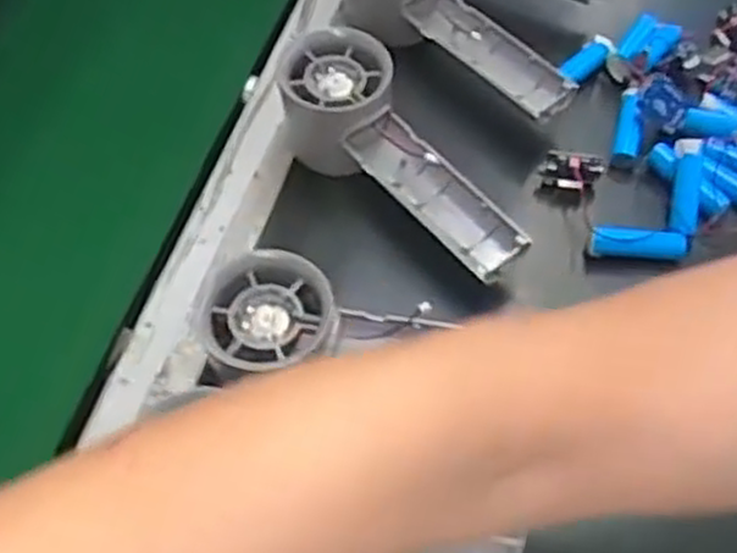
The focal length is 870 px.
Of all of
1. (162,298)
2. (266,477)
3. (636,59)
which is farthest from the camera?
(636,59)

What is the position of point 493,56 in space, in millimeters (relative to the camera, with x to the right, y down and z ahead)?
(69, -122, 480)

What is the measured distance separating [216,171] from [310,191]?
52mm

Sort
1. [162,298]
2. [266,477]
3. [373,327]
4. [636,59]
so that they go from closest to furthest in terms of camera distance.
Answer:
[266,477], [373,327], [162,298], [636,59]

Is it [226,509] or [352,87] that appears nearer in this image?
[226,509]

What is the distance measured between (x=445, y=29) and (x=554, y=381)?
304 mm

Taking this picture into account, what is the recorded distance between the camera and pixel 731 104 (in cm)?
47.5

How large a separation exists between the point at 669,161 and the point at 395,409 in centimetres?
28.4

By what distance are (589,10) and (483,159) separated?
0.12m

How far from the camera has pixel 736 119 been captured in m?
0.46

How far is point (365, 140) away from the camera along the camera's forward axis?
44.5 centimetres

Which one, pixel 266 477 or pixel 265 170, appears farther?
pixel 265 170

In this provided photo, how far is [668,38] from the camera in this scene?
50.0 cm

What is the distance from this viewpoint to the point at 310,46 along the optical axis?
453mm

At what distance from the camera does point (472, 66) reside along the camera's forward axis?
48.4 cm

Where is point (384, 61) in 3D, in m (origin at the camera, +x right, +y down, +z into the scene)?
(0.009, -0.108, 0.442)

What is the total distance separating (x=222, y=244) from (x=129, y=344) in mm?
66

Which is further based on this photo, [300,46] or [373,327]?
[300,46]

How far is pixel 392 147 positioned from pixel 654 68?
0.17 metres

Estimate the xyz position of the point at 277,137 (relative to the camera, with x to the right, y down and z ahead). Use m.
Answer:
(-0.049, -0.075, 0.482)

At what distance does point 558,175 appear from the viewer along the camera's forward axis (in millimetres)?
456

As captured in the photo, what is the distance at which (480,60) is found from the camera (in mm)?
481

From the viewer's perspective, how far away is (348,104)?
1.451 feet
